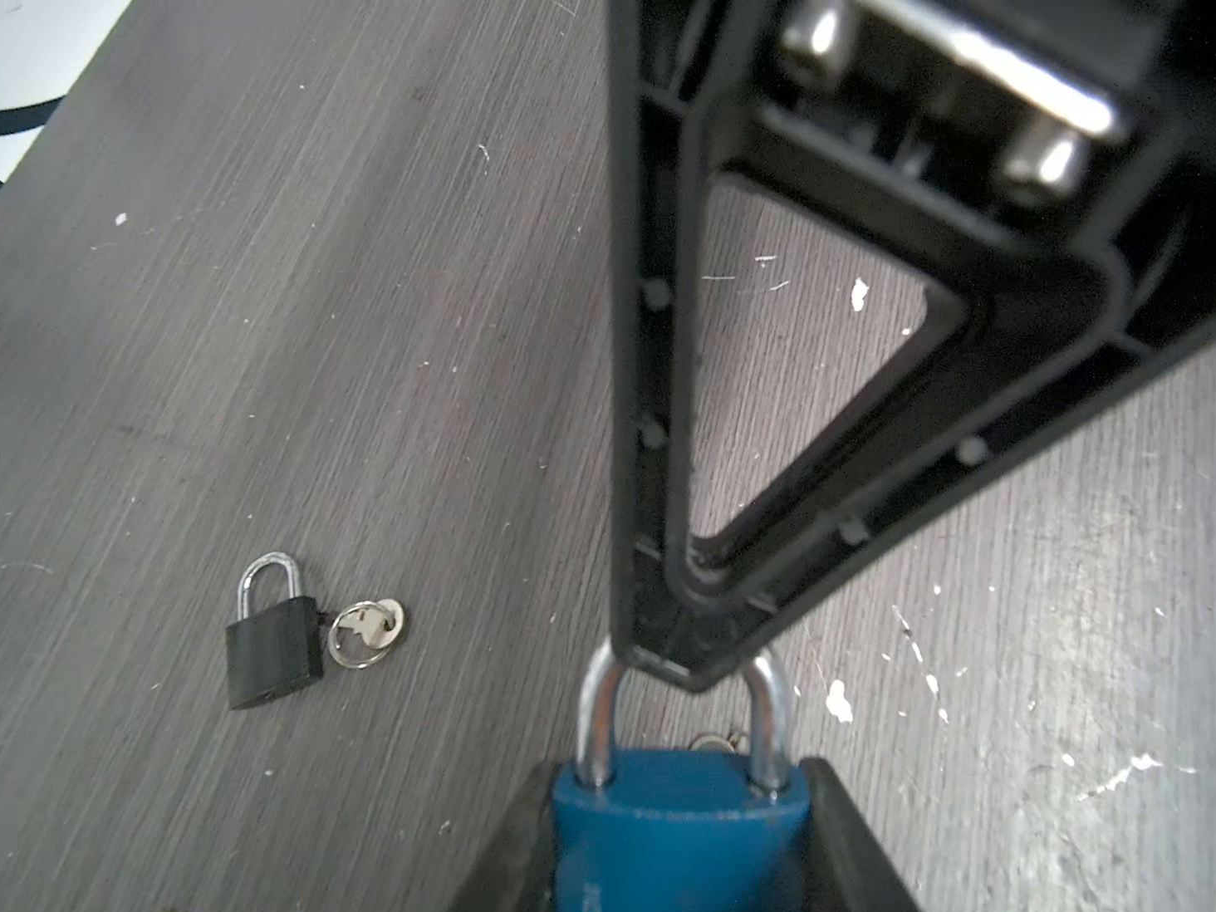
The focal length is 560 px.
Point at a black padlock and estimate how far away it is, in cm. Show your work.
Position in the image: (276, 649)
Edges: (266, 554), (277, 697)
Apparent size = √((277 - 266)² + (697 - 554)²) = 143 px
Actual size ≈ 5.3 cm
Distance from the camera = focal length · actual size / apparent size = 560 · 5.3 / 143 = 20.8 cm
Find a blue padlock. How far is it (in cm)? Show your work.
Position in the image: (680, 828)
Edges: (555, 818), (807, 818)
Apparent size = 807 - 555 = 252 px
Actual size ≈ 3.6 cm
Distance from the camera = focal length · actual size / apparent size = 560 · 3.6 / 252 = 8.0 cm
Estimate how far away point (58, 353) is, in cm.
28.3
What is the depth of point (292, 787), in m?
0.194
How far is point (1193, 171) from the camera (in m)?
0.045
